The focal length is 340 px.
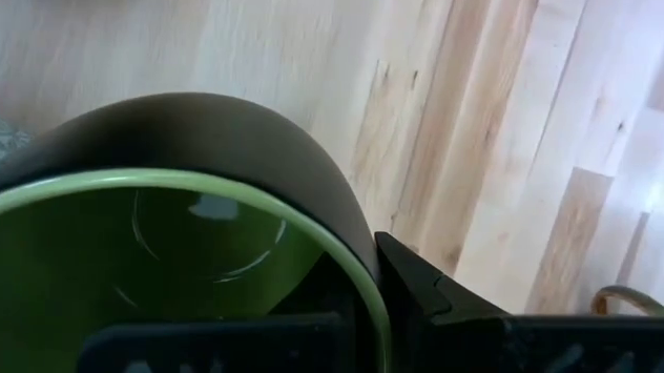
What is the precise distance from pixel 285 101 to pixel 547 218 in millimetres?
310

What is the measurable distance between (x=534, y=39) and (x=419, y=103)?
4.70 inches

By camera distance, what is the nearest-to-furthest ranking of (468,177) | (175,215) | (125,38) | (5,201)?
1. (5,201)
2. (175,215)
3. (125,38)
4. (468,177)

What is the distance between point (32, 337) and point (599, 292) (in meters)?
0.46

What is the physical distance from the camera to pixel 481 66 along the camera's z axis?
12.25 inches

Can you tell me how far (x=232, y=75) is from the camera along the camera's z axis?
0.31 meters

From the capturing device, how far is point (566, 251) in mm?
381

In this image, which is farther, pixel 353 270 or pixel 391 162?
pixel 391 162

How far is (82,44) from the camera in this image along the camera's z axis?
29.3 centimetres

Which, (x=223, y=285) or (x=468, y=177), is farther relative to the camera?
(x=468, y=177)

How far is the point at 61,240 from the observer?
0.353 ft

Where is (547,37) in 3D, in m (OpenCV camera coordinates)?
(0.198, -0.137, 0.309)

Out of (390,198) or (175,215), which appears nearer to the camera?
(175,215)

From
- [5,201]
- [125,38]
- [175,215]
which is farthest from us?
[125,38]

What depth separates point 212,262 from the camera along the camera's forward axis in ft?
0.47

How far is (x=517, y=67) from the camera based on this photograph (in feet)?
1.02

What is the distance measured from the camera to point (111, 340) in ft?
0.12

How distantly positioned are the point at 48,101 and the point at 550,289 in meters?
0.55

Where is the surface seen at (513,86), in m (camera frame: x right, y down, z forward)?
(0.169, -0.093, 0.315)

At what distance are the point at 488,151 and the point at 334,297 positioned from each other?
0.31 meters

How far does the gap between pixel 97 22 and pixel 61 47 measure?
3.8cm

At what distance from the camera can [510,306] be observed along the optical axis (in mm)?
394

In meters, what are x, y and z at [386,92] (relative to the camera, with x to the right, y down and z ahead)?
(0.050, -0.086, 0.313)
